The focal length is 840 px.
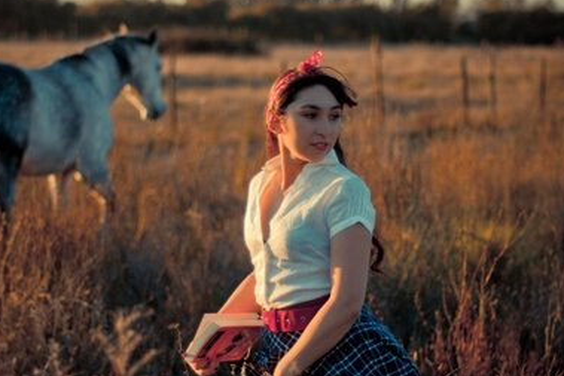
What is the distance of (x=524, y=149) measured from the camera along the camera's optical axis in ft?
28.6

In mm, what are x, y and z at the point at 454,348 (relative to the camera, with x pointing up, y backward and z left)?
(-798, -4184, -855)

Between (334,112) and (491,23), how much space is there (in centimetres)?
5531

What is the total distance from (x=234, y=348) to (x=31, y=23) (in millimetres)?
47653

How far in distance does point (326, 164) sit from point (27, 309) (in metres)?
2.46

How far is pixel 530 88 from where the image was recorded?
25.3 meters

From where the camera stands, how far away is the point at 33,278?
4.39 meters

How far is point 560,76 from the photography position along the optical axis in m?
27.1

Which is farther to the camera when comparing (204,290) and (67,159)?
(67,159)

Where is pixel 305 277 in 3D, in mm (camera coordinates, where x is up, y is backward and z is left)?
(-227, -2131, -60)

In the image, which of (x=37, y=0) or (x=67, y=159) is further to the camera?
(x=37, y=0)

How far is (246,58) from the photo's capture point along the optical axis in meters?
37.1

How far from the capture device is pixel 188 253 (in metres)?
5.57

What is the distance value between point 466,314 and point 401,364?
73.4 inches

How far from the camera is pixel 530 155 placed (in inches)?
349

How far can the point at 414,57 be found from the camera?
3895 cm

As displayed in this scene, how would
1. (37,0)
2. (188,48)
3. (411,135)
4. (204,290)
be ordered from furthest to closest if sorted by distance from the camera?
1. (37,0)
2. (188,48)
3. (411,135)
4. (204,290)

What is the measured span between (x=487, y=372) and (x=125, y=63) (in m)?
4.86

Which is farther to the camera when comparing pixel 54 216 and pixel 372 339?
pixel 54 216

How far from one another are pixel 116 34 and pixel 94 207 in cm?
230

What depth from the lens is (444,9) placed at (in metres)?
60.5

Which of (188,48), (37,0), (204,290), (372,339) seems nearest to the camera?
(372,339)

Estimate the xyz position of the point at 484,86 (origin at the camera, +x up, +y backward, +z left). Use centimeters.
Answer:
(313, -2669, -627)
